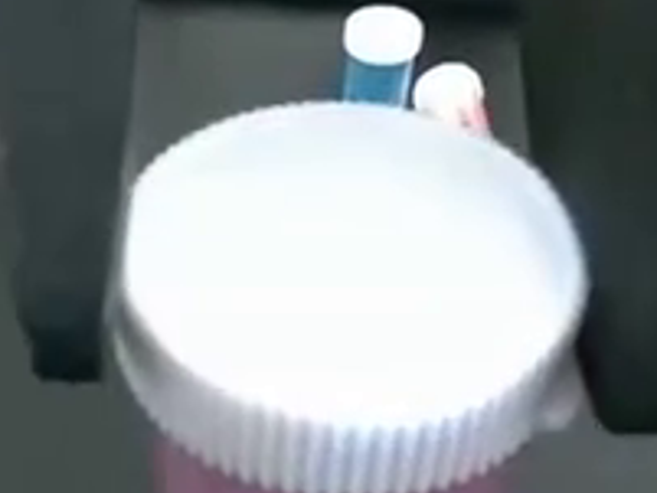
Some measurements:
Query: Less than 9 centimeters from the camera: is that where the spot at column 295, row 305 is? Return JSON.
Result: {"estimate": true}
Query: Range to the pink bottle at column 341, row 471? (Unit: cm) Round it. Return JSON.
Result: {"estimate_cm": 6}
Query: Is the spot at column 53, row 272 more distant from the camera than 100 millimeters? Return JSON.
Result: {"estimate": false}
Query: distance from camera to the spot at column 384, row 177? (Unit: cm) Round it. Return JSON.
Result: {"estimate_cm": 7}
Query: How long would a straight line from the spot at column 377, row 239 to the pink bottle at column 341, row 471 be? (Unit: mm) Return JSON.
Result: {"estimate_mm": 15}
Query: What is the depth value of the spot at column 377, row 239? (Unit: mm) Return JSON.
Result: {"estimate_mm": 64}
